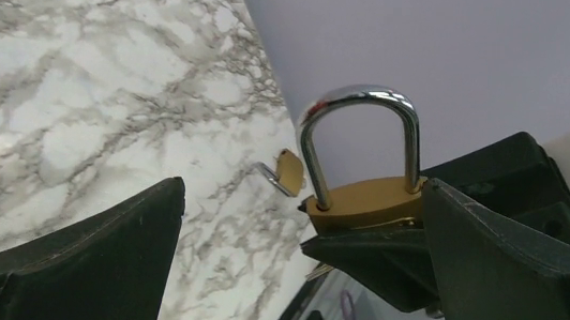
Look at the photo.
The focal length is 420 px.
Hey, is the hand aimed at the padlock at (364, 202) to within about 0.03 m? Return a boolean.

False

